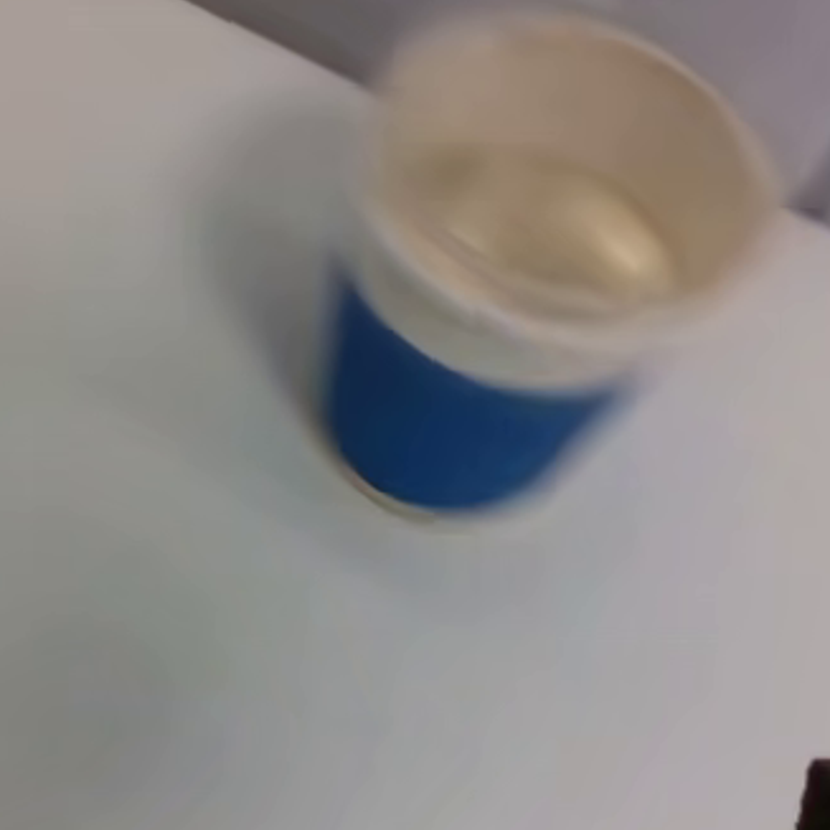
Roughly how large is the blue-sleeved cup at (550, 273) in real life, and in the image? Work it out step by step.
Physical span ~ 9.2 cm
Edge pixels: (498, 504), (606, 26)
Span in pixels = sqrt((606 - 498)**2 + (504 - 26)**2) = 490 px
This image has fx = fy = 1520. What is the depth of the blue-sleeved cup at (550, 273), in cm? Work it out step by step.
Distance from the camera = focal length * physical span / span in pixels = 1520 * 9.2 / 490 = 28.5 cm
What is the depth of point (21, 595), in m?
0.30
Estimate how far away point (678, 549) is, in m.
0.33
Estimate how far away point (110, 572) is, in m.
0.31
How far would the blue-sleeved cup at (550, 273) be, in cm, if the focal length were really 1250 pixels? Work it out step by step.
Distance from the camera = focal length * physical span / span in pixels = 1250 * 9.2 / 490 = 23.5 cm
